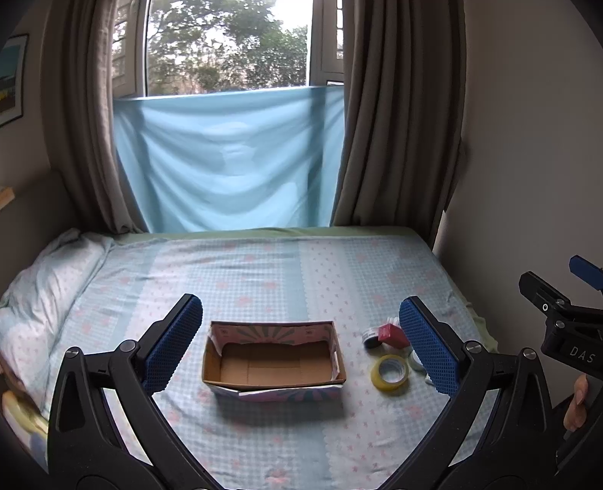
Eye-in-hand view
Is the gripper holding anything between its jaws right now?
No, the jaws are open.
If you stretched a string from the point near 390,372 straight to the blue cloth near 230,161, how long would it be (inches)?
Around 42.9 inches.
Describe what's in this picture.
Open gripper jaws face an open cardboard box and a small cluster of items, including a yellow roll, on a bed in front of a curtained window.
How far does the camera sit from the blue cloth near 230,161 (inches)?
Somewhere near 41.4 inches.
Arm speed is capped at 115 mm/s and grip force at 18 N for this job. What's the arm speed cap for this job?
The arm speed cap is 115 mm/s.
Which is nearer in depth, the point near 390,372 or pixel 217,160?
The point near 390,372 is closer.
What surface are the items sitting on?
They're on a bed with a light blue and white patterned cover.
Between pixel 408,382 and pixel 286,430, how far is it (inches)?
Just about 13.7 inches.
